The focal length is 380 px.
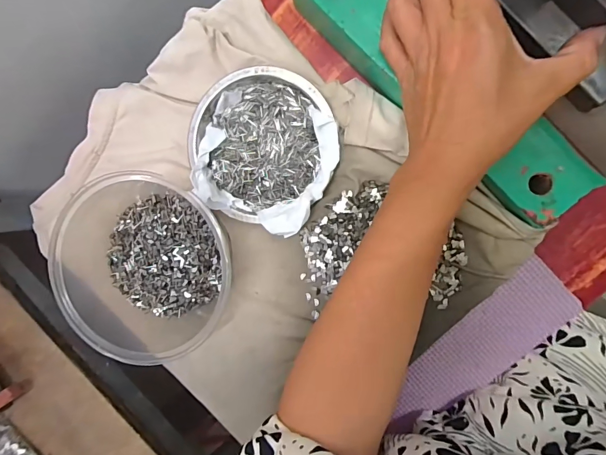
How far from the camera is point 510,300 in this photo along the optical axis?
323 millimetres

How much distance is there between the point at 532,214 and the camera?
0.269 meters

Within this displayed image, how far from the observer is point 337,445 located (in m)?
0.228

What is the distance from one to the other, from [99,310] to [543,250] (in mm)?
367

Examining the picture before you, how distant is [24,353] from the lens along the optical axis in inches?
13.26

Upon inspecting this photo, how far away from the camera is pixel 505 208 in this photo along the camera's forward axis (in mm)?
282

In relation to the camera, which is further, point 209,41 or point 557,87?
point 209,41

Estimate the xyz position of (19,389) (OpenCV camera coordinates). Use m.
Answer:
(-0.255, 0.146, 0.329)

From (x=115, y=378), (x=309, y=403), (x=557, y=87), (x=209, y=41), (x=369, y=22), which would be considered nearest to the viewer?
(x=557, y=87)

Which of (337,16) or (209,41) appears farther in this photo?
(209,41)

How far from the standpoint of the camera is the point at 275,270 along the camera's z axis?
1.106 feet

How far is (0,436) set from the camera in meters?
0.327

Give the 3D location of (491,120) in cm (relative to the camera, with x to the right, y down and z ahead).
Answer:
(10.1, -5.7, 20.9)

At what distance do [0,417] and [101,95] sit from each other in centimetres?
30.9

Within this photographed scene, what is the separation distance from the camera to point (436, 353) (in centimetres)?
33.2

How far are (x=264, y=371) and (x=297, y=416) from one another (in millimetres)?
114

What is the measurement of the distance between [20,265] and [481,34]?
453mm

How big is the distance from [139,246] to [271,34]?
21.0cm

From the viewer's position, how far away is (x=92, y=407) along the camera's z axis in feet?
1.085

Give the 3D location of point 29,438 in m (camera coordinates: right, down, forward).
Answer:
(-0.251, 0.193, 0.335)

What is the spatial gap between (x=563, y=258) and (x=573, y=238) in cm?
1.8

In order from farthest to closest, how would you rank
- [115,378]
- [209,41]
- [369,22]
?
[115,378] → [209,41] → [369,22]

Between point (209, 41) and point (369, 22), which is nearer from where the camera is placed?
point (369, 22)
